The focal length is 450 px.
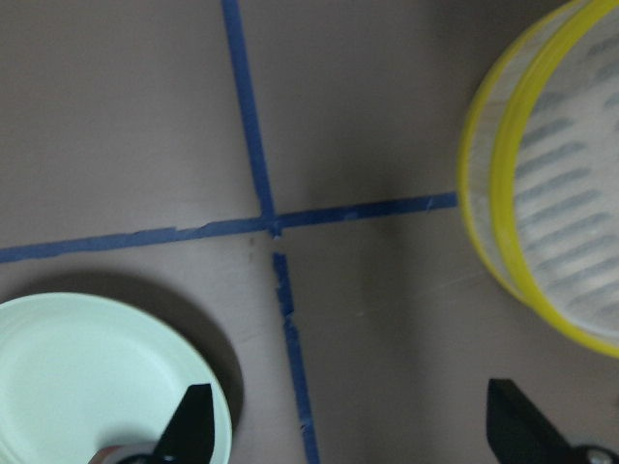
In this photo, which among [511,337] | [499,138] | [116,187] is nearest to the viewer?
[499,138]

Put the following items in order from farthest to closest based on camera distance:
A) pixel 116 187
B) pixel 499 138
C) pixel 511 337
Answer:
pixel 511 337 > pixel 116 187 > pixel 499 138

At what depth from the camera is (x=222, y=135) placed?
27.1cm

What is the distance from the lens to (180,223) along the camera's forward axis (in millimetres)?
285

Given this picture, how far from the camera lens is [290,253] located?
290 mm

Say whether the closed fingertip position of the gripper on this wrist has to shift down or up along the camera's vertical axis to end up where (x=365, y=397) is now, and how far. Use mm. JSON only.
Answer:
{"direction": "down", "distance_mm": 60}

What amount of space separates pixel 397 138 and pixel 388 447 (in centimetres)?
22.4

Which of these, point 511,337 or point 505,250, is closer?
point 505,250

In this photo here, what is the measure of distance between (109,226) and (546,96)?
0.27m

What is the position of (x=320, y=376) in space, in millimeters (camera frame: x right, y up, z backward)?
(6, -100, -315)

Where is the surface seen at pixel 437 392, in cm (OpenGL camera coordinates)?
(8.9, -11.3, -31.9)

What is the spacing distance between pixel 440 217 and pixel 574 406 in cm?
17.6

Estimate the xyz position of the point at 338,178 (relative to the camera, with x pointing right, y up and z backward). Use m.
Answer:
(0.017, 0.034, -0.277)

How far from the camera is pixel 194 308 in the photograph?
0.980 ft

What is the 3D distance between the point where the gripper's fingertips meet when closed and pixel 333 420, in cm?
18.2

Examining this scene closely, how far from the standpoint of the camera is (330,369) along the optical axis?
0.31m

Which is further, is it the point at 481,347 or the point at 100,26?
the point at 481,347

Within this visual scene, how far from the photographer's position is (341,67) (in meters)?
0.26

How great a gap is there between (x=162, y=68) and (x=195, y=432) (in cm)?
21.0

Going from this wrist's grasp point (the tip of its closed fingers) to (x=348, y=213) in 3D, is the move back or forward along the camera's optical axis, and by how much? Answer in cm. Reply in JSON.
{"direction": "forward", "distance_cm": 12.3}

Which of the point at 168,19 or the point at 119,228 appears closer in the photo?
the point at 168,19

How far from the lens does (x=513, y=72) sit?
0.827 ft

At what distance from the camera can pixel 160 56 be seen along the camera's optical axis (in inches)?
10.19

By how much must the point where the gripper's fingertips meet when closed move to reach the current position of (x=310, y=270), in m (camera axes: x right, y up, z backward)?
(-0.013, 0.034, -0.133)

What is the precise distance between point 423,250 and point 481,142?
75 millimetres

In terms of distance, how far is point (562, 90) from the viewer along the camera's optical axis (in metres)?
0.23

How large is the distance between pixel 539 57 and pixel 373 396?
238 mm
